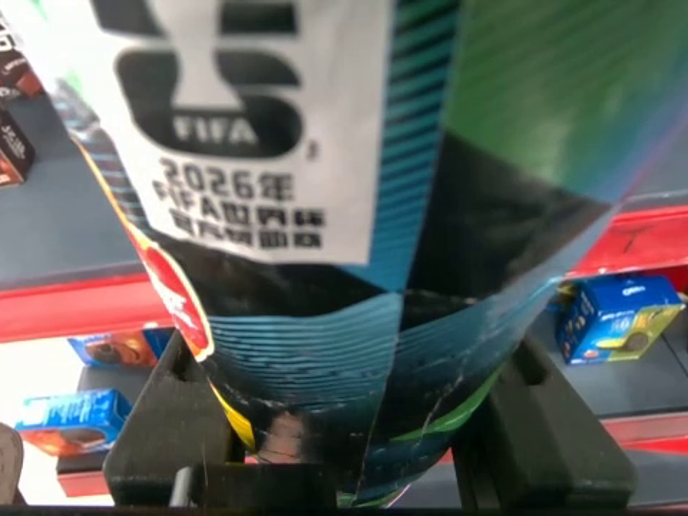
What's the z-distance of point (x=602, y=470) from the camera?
Maybe 0.071 meters.
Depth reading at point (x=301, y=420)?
Depth: 0.068 meters.
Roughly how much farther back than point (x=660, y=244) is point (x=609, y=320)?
by 0.265 meters
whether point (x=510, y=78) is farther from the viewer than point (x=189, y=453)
Nope
